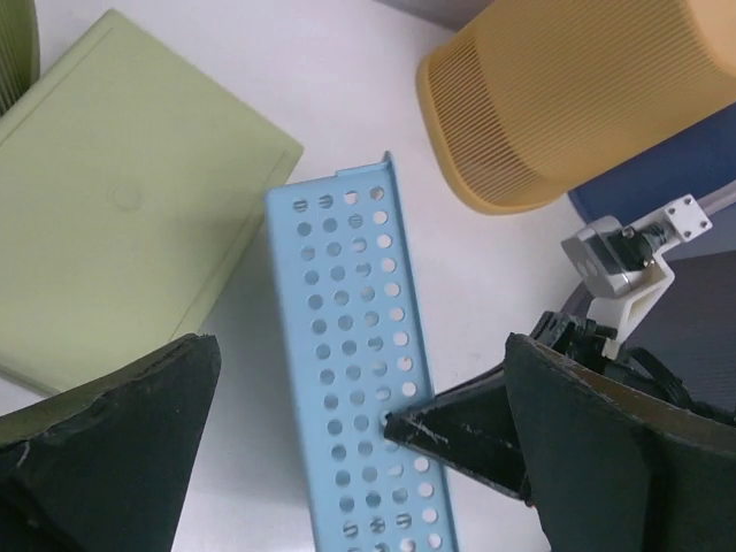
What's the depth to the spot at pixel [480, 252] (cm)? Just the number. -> 64.7
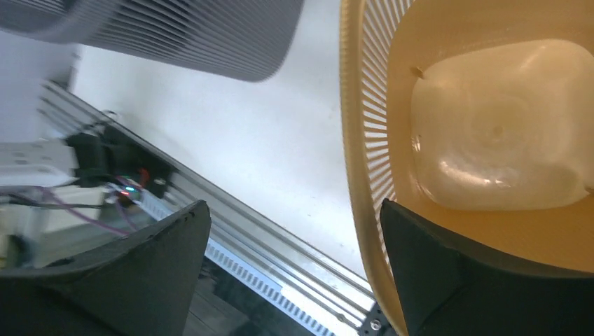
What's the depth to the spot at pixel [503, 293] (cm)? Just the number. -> 6.1
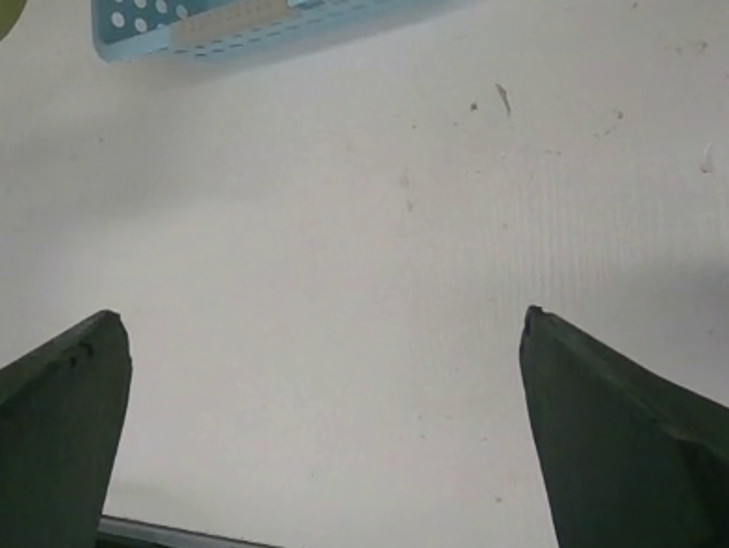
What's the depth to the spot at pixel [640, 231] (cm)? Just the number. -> 35.0
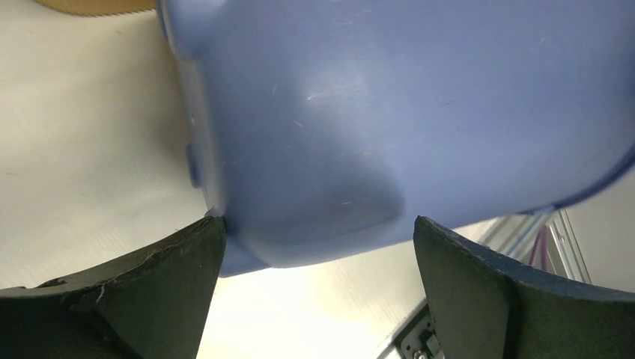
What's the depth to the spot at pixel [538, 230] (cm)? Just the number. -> 54.0
